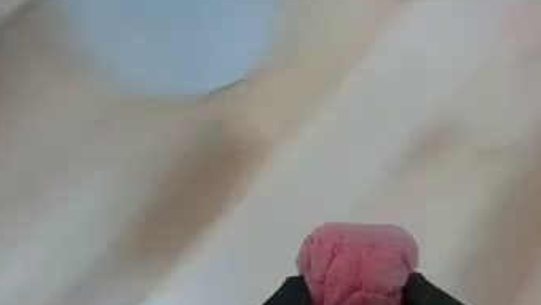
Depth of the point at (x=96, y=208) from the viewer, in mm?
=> Its depth is about 208 millimetres.
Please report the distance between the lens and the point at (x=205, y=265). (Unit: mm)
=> Close to 204 millimetres.
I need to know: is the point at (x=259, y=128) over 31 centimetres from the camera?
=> no
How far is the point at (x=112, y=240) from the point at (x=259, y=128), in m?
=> Roughly 0.078 metres.
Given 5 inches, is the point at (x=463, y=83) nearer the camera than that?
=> no
